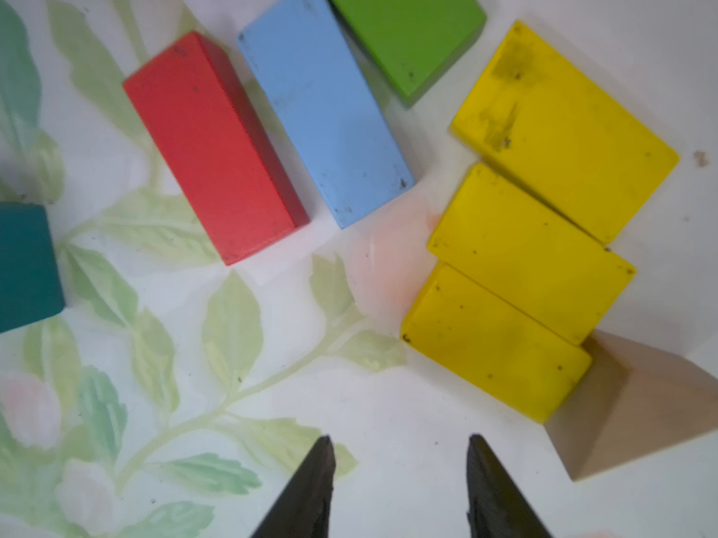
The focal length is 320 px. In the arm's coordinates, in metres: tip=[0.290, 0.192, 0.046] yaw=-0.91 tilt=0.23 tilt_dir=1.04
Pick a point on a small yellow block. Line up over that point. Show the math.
Small yellow block: at (553, 132)
Spot straight below the gripper: (409, 373)
Offset right in the image ≈ 0.043 m
Offset up in the image ≈ 0.085 m
Image right, in the arm's axes = (cos(yaw), sin(yaw)) = (cos(-0.91), sin(-0.91)) = (0.614, -0.790)
Image up, in the arm's axes = (-sin(yaw), cos(yaw)) = (0.790, 0.614)
Move = offset right × image right + offset up × image up = 0.043 × (0.614, -0.790) + 0.085 × (0.790, 0.614) = (0.094, 0.018) m
New position = tip + move = (0.290, 0.192) + (0.094, 0.018) = (0.384, 0.210) m
Length of the move = √(0.094² + 0.018²) = 0.096 m
Lined up already (within 0.02 m)? 0.096 ≥ 0.02, so no
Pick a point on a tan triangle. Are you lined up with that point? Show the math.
Tan triangle: at (644, 401)
Spot straight below the gripper: (409, 373)
Offset right in the image ≈ 0.074 m
Offset up in the image ≈ 0.012 m, ignoring height (the point only appears below the landing spot because of the viewpoint)
Image right, in the arm's axes = (cos(yaw), sin(yaw)) = (cos(-0.91), sin(-0.91)) = (0.614, -0.790)
Image up, in the arm's axes = (-sin(yaw), cos(yaw)) = (0.790, 0.614)
Move = offset right × image right + offset up × image up = 0.074 × (0.614, -0.790) + 0.012 × (0.790, 0.614) = (0.055, -0.051) m
New position = tip + move = (0.290, 0.192) + (0.055, -0.051) = (0.345, 0.141) m
Length of the move = √(0.055² + (-0.051)²) = 0.075 m
Lined up (within 0.02 m)? 0.075 ≥ 0.02, so no
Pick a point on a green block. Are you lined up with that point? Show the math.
Green block: at (415, 17)
Spot straight below the gripper: (409, 373)
Offset right in the image ≈ 0.001 m
Offset up in the image ≈ 0.114 m
Image right, in the arm's axes = (cos(yaw), sin(yaw)) = (cos(-0.91), sin(-0.91)) = (0.614, -0.790)
Image up, in the arm's axes = (-sin(yaw), cos(yaw)) = (0.790, 0.614)
Move = offset right × image right + offset up × image up = 0.001 × (0.614, -0.790) + 0.114 × (0.790, 0.614) = (0.091, 0.069) m
New position = tip + move = (0.290, 0.192) + (0.091, 0.069) = (0.381, 0.261) m
Length of the move = √(0.091² + 0.069²) = 0.114 m
Lined up (within 0.02 m)? 0.114 ≥ 0.02, so no
